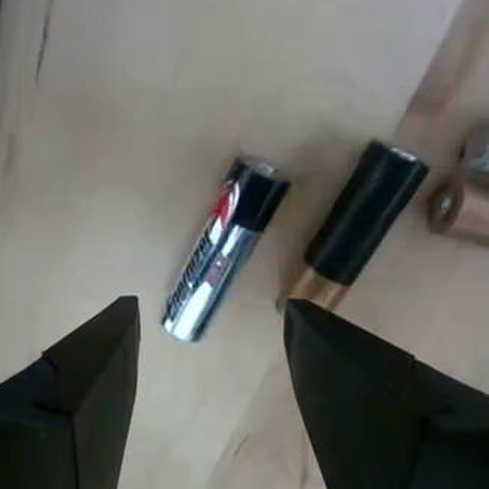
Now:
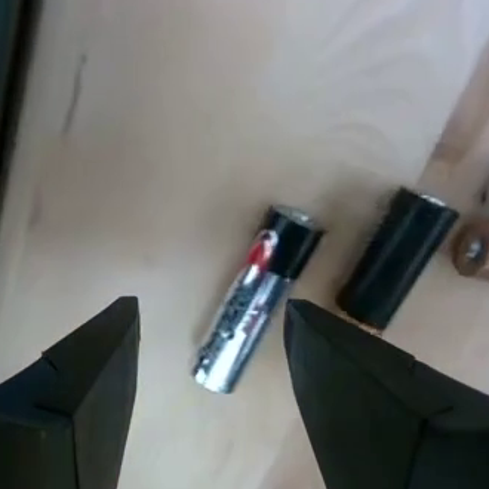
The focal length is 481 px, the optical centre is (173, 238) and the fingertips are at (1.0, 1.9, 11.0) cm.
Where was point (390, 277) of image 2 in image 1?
[358, 233]
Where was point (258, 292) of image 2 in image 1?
[224, 243]
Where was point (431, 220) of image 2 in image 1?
[401, 174]
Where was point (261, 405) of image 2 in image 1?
[229, 351]
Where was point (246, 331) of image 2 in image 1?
[212, 281]
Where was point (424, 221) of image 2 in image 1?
[393, 175]
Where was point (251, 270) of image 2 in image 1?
[216, 221]
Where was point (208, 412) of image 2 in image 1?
[178, 360]
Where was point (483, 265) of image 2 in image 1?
[453, 223]
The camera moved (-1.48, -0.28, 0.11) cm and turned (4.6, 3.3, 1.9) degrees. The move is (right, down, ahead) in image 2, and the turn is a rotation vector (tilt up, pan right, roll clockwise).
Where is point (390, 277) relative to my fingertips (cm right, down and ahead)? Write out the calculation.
Same point in image 1: (358, 233)
Lens distortion: small
Without the rotation = (358, 233) rotated by (-4.6, -3.3, -1.9) degrees = (328, 266)
Disparity in x = 328 - 390 = -62 px
Pixels from centre = 328 - 173 = 155 px
Depth = (focal length * move right - pixels from centre * move ahead) / disparity = (481 * (-1.48) - 155 * 0.11) / (-62) = (-711.88 - 17.05) / (-62) = -728.93 / (-62) = 11.8 cm
Right of the camera = (x - centre x) * depth / focal length = (390 - 173) * 11.8 / 481 = 5.3 cm
Down from the camera = (y - centre y) * depth / focal length = (277 - 238) * 11.8 / 481 = 1.0 cm
Offset = (right, down, depth) - fingertips = (5.3, 1.0, 11.8) - (1.0, 1.9, 11.0) = (4.3, -0.9, 0.8) cm
Between the fingers? maybe
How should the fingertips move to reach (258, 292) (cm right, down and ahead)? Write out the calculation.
Same point in image 1: (224, 243)
Lens distortion: small
Without the rotation = (224, 243) rotated by (-4.6, -3.3, -1.9) degrees = (197, 280)
Disparity in x = 197 - 258 = -61 px
Pixels from centre = 197 - 173 = 24 px
Depth = (focal length * move right - pixels from centre * move ahead) / disparity = (481 * (-1.48) - 24 * 0.11) / (-61) = (-711.88 - 2.64) / (-61) = -714.52 / (-61) = 11.7 cm
Right of the camera = (x - centre x) * depth / focal length = (258 - 173) * 11.7 / 481 = 2.1 cm
Down from the camera = (y - centre y) * depth / focal length = (292 - 238) * 11.7 / 481 = 1.3 cm
Offset = (right, down, depth) - fingertips = (2.1, 1.3, 11.7) - (1.0, 1.9, 11.0) = (1.1, -0.6, 0.7) cm
Between the fingers? maybe
